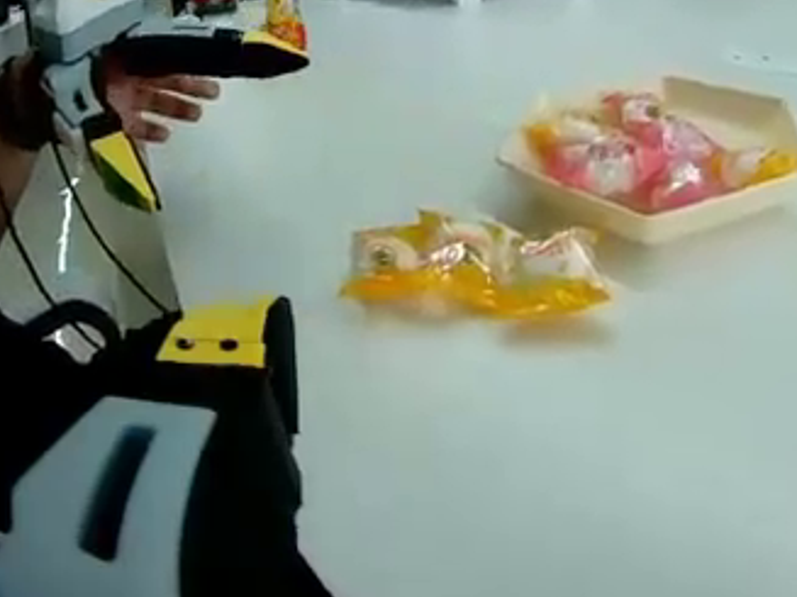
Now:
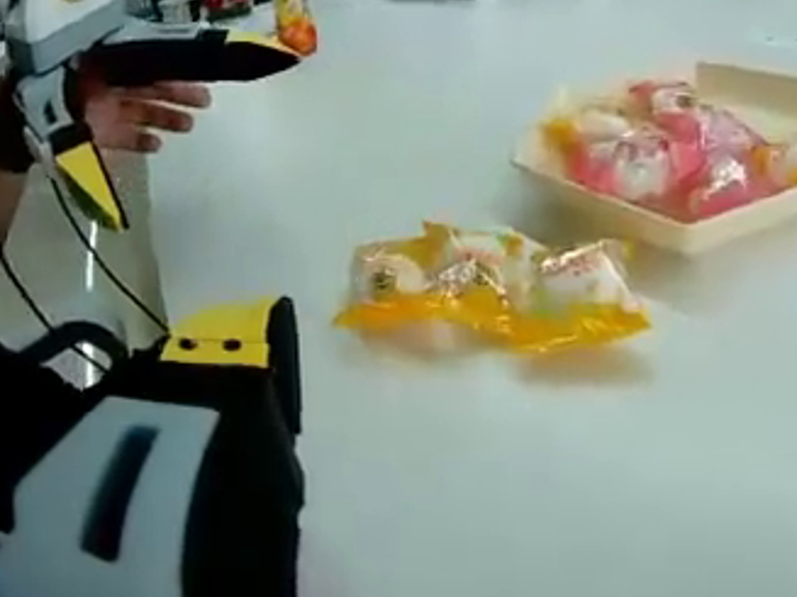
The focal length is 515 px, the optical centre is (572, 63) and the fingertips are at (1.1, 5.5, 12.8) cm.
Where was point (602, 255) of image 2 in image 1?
[573, 240]
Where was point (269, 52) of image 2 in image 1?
[281, 53]
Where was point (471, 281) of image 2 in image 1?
[460, 260]
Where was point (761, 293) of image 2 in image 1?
[711, 278]
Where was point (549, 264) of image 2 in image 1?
[527, 248]
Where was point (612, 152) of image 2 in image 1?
[585, 154]
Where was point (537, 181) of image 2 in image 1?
[519, 177]
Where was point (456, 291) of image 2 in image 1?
[447, 268]
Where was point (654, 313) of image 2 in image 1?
[615, 290]
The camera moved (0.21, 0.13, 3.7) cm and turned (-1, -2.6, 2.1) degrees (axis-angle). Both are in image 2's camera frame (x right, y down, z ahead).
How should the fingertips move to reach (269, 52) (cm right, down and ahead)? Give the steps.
In image 1: (281, 53)
Lens distortion: large, but it has little effect on this depth
Without the rotation = (281, 53) rotated by (1, 2.6, -2.1) degrees = (311, 54)
Shift in x = 311 - 269 = 42 px
Pixels from centre = 311 - 572 = -261 px
Depth = (focal length * move right - pixels from centre * move ahead) / shift = (515 * 0.21 - (-261) * 3.7) / 42 = (108.15 - (-965.7)) / 42 = 1073.85 / 42 = 25.6 cm
Right of the camera ~ -17.3 cm
Down from the camera ~ -0.6 cm
Offset = (right, down, depth) - fingertips = (-17.3, -0.6, 25.6) - (1.1, 5.5, 12.8) = (-18.4, -6.1, 12.8) cm
Between the fingers? no
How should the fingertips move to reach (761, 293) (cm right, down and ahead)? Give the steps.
In image 1: (711, 278)
Lens distortion: too large to triangulate
Depth ~ 20.0 cm
Right of the camera ~ 8.4 cm
Down from the camera ~ 10.2 cm
Offset = (right, down, depth) - fingertips = (8.4, 10.2, 20.0) - (1.1, 5.5, 12.8) = (7.3, 4.7, 7.2) cm
Between the fingers? no
